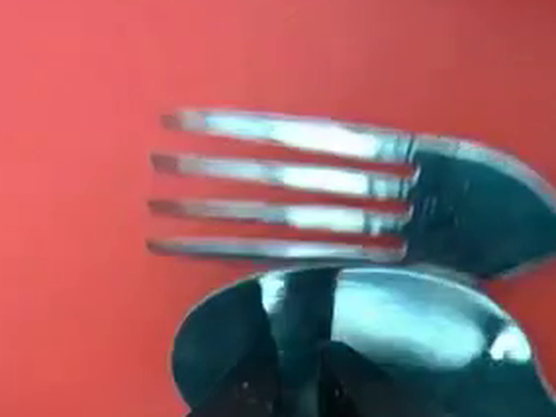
Q: What's the depth to point (x=96, y=378) in mm?
A: I'd estimate 126 millimeters.
Q: What distance is point (x=392, y=412) from the camera at in mm?
A: Looks like 77 millimeters.
Q: From the camera, how far is point (x=423, y=157) in mm?
A: Depth: 115 millimeters.
Q: Any idea how far point (x=423, y=157) is from point (x=392, y=412) in mm?
A: Around 52 millimeters, point to point.
